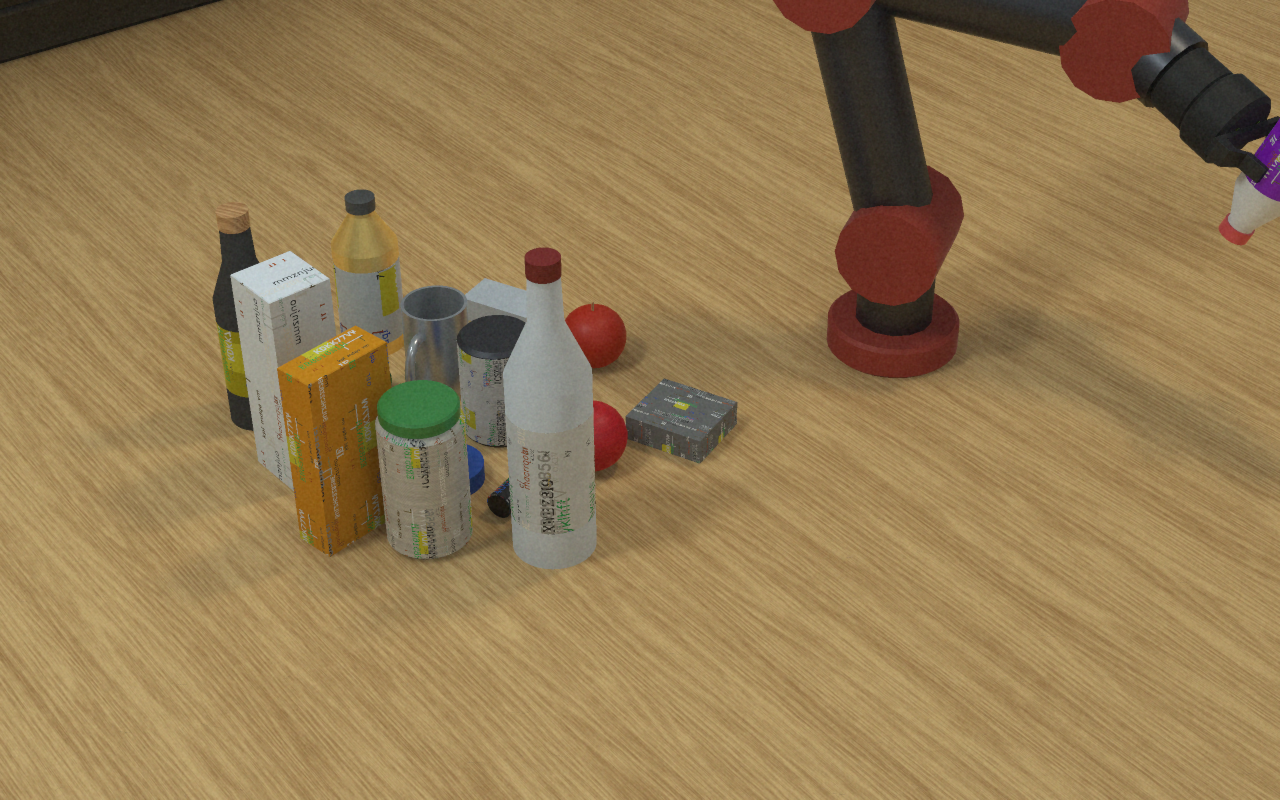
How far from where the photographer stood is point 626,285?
6.988 ft

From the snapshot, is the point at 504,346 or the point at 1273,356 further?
the point at 1273,356

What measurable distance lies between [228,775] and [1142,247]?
1194mm

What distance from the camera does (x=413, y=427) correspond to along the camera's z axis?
166.5 centimetres

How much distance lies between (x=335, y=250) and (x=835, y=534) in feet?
1.917

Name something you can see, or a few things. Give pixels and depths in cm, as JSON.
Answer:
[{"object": "box", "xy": [336, 437], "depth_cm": 169.9}, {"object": "bottle", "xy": [549, 428], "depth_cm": 165.0}]

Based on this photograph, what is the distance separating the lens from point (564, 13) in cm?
271.7

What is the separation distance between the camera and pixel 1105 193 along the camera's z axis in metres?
2.289

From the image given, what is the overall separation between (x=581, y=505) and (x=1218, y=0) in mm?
1489

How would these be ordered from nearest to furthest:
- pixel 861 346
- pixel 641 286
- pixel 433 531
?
pixel 433 531 → pixel 861 346 → pixel 641 286

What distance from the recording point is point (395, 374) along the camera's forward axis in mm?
1993

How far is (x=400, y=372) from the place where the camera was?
1.996 metres

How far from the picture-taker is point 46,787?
60.17 inches

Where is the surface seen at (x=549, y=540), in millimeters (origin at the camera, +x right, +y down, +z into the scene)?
(-80, 124, 1721)

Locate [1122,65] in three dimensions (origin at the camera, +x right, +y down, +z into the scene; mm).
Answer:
(448, -311, 1815)

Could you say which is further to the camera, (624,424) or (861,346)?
(861,346)

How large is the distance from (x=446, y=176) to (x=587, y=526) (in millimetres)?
736

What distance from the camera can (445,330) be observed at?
1899mm
